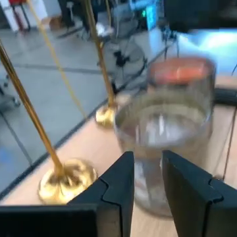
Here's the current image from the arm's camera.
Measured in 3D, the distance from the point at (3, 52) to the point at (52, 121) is 2.2 metres.
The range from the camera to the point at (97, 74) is 3.1 metres.
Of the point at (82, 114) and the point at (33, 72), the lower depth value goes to the point at (82, 114).
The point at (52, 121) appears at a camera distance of 2.3 metres.
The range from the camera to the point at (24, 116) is 2.5 metres.
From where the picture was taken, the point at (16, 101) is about 2.8 metres away.
